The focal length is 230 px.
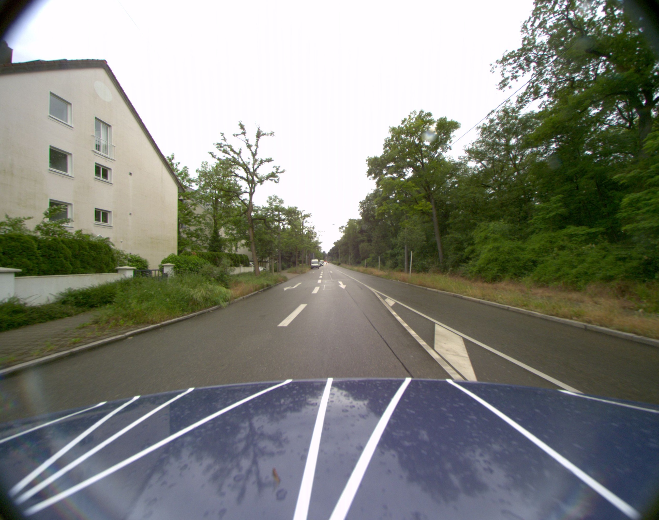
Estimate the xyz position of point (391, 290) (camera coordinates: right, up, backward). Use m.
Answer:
(3.53, -1.60, -13.45)

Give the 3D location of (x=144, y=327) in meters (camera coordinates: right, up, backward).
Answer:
(-4.66, -1.61, -5.78)

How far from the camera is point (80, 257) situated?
8433mm

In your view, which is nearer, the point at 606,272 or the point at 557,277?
the point at 606,272

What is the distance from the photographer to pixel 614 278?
9.74 m

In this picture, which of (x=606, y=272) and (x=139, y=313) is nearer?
(x=139, y=313)

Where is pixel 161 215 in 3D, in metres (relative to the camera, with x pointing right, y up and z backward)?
(-13.11, 3.65, -17.89)

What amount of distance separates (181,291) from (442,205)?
34.5 meters

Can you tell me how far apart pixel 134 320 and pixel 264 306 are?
3.90 metres

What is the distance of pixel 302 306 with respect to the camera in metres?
8.85

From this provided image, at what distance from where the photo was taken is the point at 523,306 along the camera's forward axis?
7.73 m

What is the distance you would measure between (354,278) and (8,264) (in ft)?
60.7

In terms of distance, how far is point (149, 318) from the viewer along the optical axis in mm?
5969

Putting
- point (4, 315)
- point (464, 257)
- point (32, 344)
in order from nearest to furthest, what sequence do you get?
point (32, 344) < point (4, 315) < point (464, 257)

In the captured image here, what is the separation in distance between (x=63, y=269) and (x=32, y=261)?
752 millimetres

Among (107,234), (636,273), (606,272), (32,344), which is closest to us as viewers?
(32,344)

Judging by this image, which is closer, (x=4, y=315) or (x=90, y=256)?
(x=4, y=315)

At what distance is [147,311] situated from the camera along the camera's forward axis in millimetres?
6053

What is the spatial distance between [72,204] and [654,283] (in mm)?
26411

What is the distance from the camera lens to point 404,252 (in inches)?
1380

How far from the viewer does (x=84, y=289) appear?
325 inches

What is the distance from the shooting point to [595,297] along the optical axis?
986cm

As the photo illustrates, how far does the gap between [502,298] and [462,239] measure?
13993 millimetres
